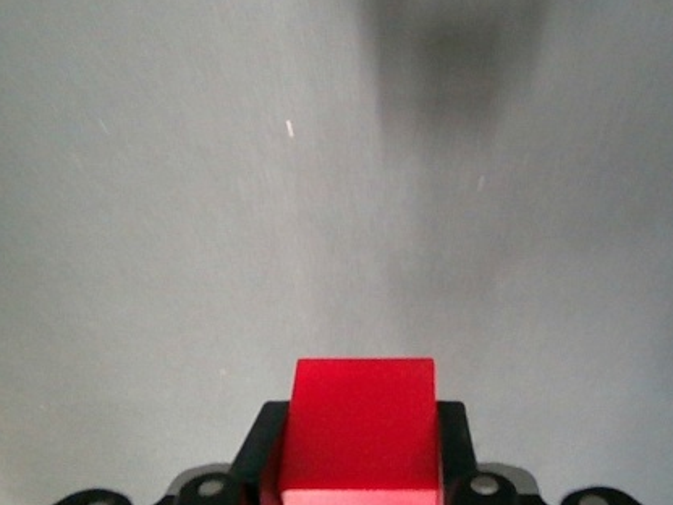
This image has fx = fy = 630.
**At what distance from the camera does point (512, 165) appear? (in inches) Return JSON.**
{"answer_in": 8.4}

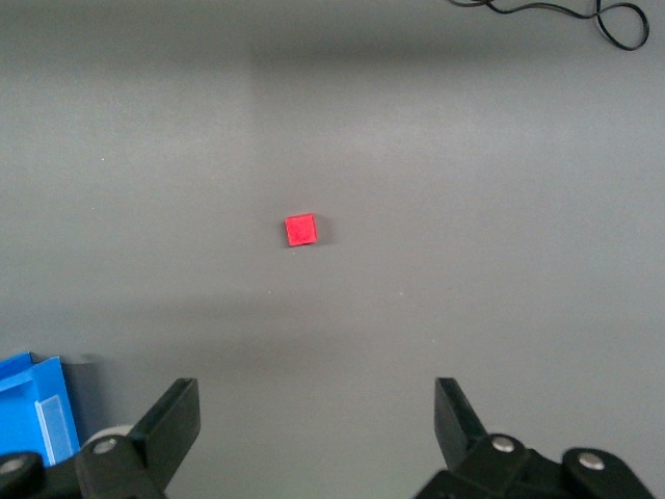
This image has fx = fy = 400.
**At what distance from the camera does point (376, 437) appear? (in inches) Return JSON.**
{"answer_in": 24.6}

